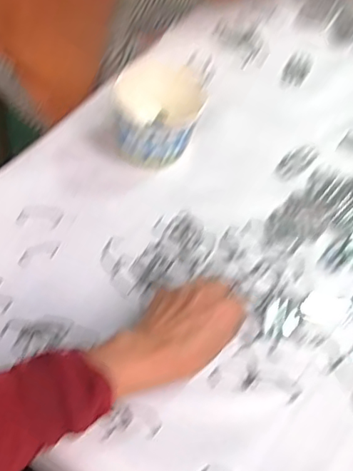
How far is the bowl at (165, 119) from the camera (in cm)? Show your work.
Edge pixels: (155, 58), (155, 168)
Real size ~ 12.2 cm
Apparent size = 168 - 58 = 110 px
Focal length ~ 540 px
Depth = focal length * real size / apparent size = 540 * 12.2 / 110 = 59.9 cm
